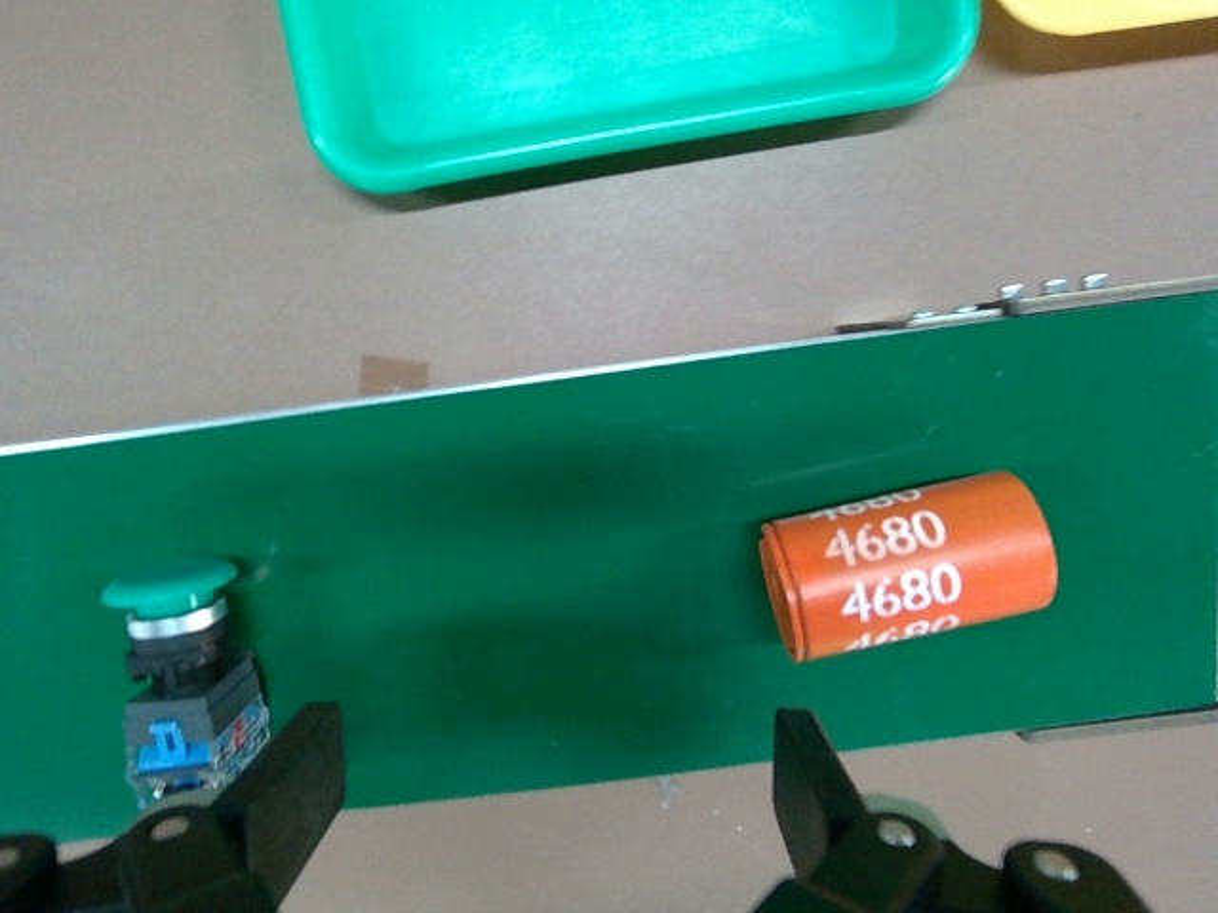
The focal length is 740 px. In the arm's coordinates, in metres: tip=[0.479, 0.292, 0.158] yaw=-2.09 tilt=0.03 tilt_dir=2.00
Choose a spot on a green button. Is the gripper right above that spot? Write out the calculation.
Green button: pixel (166, 590)
Spot straight below the gripper: (584, 593)
Gap right in the image ≈ -0.137 m
Gap up in the image ≈ 0.007 m
Image right, in the arm's axes = (cos(yaw), sin(yaw)) = (cos(-2.09), sin(-2.09)) = (-0.496, -0.868)
Image up, in the arm's axes = (-sin(yaw), cos(yaw)) = (0.868, -0.496)
Move = gap right × image right + gap up × image up = -0.137 × (-0.496, -0.868) + 0.007 × (0.868, -0.496) = (0.074, 0.115) m
Goal = tip + move = (0.479, 0.292) + (0.074, 0.115) = (0.553, 0.407) m
Distance to move = √(0.074² + 0.115²) = 0.137 m
Lined up (within 0.02 m)? 0.137 ≥ 0.02, so no
